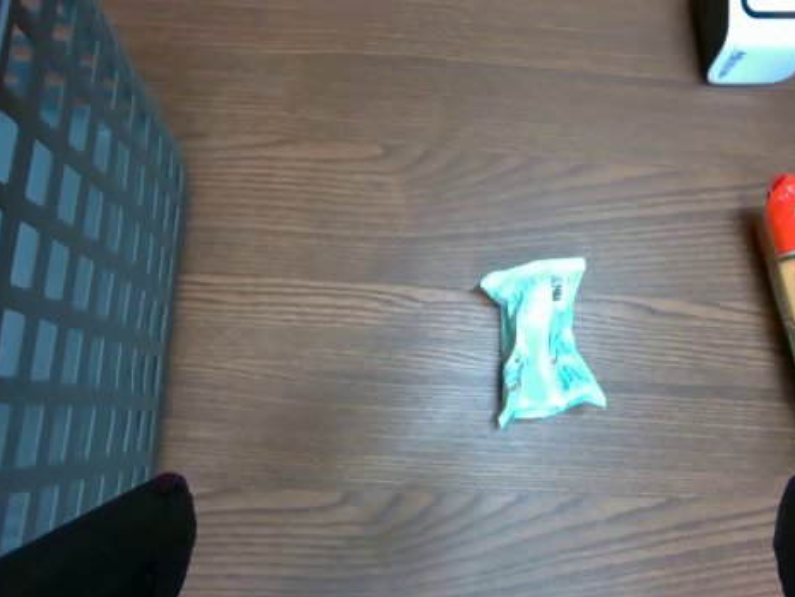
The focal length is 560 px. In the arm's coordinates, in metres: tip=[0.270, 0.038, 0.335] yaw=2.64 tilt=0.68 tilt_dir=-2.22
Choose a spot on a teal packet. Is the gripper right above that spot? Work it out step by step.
Teal packet: at (551, 384)
Where the gripper would land: (424, 449)
Gap right in the image ≈ 0.094 m
Gap up in the image ≈ 0.049 m
Image right, in the arm's axes = (cos(yaw), sin(yaw)) = (cos(2.64), sin(2.64)) = (-0.877, 0.481)
Image up, in the arm's axes = (-sin(yaw), cos(yaw)) = (-0.481, -0.877)
Move = gap right × image right + gap up × image up = 0.094 × (-0.877, 0.481) + 0.049 × (-0.481, -0.877) = (-0.106, 0.002) m
Target = tip + move = (0.270, 0.038) + (-0.106, 0.002) = (0.164, 0.040) m
Distance to move = √((-0.106)² + 0.002²) = 0.106 m
Lined up (within 0.02 m)? 0.106 ≥ 0.02, so no
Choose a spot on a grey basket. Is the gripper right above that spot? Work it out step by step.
Grey basket: at (53, 154)
Where the gripper would land: (424, 449)
Gap right in the image ≈ -0.173 m
Gap up in the image ≈ 0.130 m
Image right, in the arm's axes = (cos(yaw), sin(yaw)) = (cos(2.64), sin(2.64)) = (-0.877, 0.481)
Image up, in the arm's axes = (-sin(yaw), cos(yaw)) = (-0.481, -0.877)
Move = gap right × image right + gap up × image up = -0.173 × (-0.877, 0.481) + 0.130 × (-0.481, -0.877) = (0.089, -0.197) m
Target = tip + move = (0.270, 0.038) + (0.089, -0.197) = (0.359, -0.159) m
Distance to move = √(0.089² + (-0.197)²) = 0.216 m
Lined up (within 0.02 m)? 0.216 ≥ 0.02, so no
